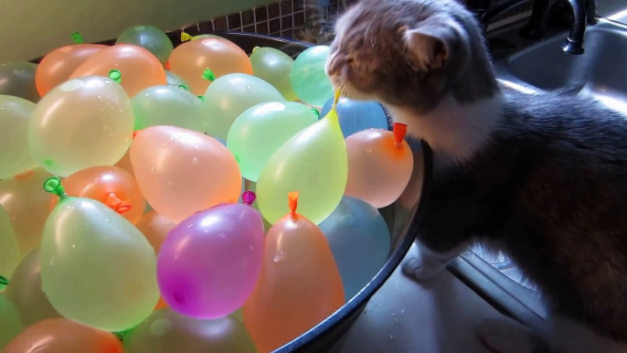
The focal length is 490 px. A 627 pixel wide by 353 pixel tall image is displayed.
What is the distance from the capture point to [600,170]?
622 mm

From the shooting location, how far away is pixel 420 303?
2.13 feet

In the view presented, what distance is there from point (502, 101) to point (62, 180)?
1.91ft

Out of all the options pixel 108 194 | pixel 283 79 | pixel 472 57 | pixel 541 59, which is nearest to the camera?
pixel 108 194

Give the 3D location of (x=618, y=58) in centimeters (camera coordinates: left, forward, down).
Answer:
(-79, 126, -30)

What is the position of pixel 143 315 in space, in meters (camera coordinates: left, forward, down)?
(0.16, 0.46, 0.13)

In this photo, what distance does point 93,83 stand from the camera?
577mm

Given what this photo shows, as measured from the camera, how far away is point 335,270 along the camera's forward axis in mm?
467

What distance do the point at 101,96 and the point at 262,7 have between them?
537mm

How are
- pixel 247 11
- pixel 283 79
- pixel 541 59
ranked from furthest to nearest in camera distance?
pixel 541 59 → pixel 247 11 → pixel 283 79

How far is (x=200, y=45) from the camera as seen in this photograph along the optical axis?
0.76 meters

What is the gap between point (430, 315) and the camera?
0.63m

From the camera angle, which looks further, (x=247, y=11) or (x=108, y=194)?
(x=247, y=11)

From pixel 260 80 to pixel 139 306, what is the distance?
1.22 feet

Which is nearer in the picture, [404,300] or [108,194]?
[108,194]

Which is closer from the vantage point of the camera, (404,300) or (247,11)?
(404,300)

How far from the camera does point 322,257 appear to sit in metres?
0.46

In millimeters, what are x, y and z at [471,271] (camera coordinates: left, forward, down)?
(-229, 708, 138)

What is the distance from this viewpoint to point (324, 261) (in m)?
0.46

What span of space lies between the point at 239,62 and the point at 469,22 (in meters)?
0.34

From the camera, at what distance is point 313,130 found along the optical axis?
1.76 ft

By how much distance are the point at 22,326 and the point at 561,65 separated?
1.33 m

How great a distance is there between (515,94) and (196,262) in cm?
56
